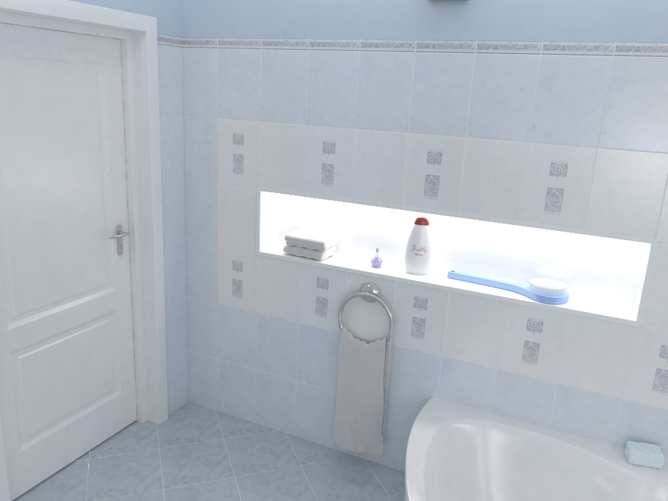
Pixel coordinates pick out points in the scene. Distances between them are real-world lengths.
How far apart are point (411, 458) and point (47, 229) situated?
1.81 metres

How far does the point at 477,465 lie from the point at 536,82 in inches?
64.3

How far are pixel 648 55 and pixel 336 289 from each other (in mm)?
1625

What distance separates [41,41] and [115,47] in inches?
15.6

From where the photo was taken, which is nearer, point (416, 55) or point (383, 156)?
point (416, 55)

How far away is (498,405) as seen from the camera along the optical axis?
8.59 ft

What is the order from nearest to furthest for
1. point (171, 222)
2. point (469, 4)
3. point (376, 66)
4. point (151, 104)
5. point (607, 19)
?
1. point (607, 19)
2. point (469, 4)
3. point (376, 66)
4. point (151, 104)
5. point (171, 222)

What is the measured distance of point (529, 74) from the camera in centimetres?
226

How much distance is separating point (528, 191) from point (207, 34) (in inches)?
67.3

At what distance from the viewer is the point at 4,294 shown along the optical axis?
237 cm

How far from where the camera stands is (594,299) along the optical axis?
252cm

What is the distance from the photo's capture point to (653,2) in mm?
2042

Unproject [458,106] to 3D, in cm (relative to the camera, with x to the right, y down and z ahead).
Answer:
(52, -60, 241)

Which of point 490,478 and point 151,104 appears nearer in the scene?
point 490,478

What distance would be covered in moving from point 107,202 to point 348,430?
5.34ft

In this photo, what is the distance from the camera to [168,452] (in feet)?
9.73

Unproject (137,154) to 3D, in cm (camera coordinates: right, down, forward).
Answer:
(-97, -47, 285)

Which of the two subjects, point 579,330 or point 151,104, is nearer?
point 579,330

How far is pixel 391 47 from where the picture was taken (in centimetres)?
247

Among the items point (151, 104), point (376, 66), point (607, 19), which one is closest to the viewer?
point (607, 19)

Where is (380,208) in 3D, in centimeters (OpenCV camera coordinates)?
(23, -21, 286)

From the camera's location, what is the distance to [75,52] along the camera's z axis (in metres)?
2.49

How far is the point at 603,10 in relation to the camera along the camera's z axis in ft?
6.93
